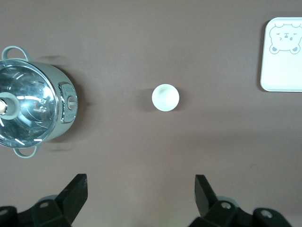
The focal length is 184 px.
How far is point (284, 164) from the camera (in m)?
0.619
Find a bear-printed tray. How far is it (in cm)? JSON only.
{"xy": [284, 71], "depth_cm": 57.3}
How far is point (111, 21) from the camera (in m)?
0.578
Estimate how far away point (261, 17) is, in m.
0.559
